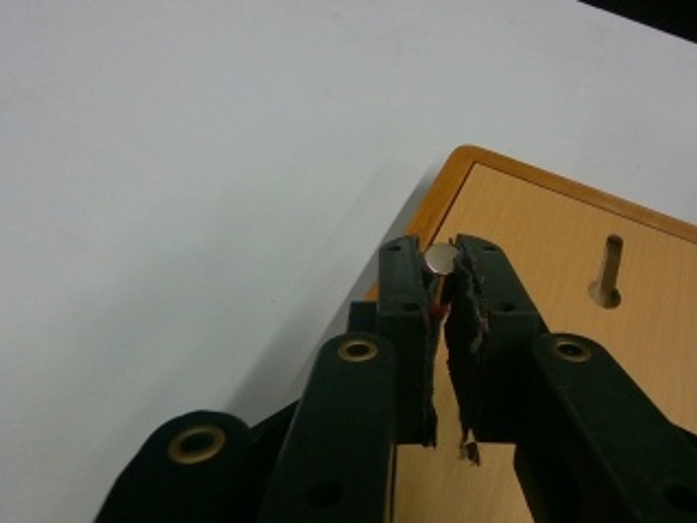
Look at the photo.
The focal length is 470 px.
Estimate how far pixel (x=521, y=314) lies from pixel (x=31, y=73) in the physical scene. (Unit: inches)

8.8 in

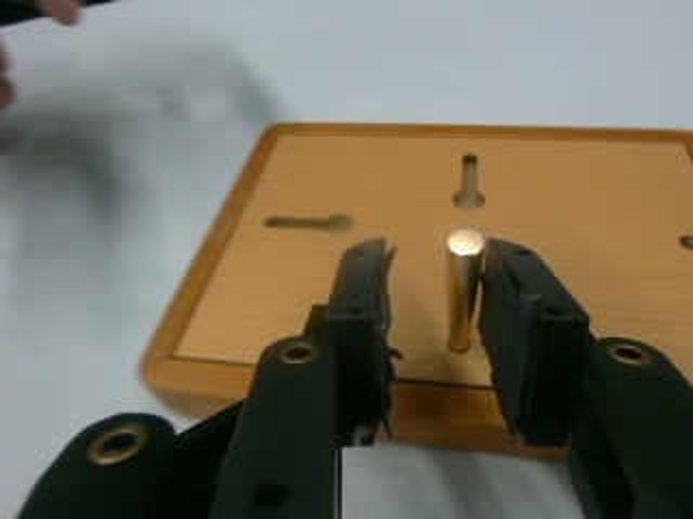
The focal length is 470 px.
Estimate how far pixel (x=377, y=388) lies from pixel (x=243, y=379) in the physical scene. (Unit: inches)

1.8 in

